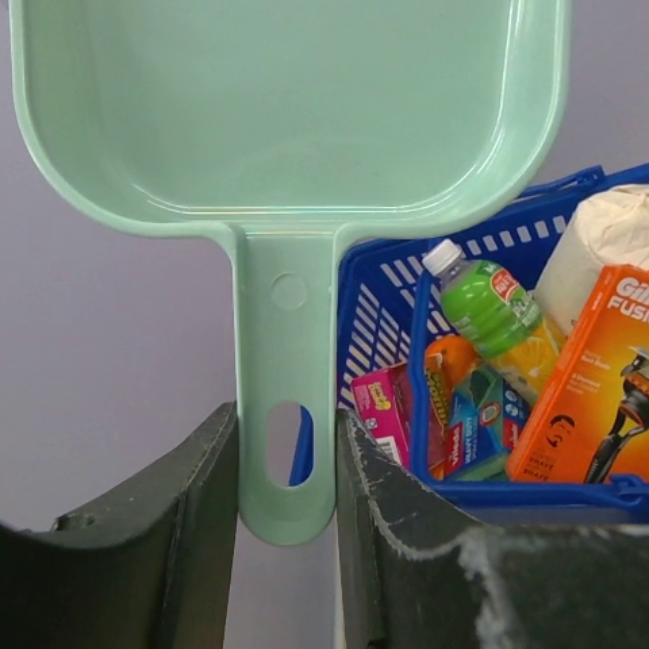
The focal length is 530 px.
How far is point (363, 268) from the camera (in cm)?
58.1
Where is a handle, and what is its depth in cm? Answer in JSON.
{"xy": [284, 271], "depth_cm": 13.7}
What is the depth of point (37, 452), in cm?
37.6
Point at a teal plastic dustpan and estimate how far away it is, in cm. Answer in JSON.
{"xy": [287, 131], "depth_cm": 15.4}
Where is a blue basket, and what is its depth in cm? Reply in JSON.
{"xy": [388, 314], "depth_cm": 61.5}
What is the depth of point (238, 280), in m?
0.133
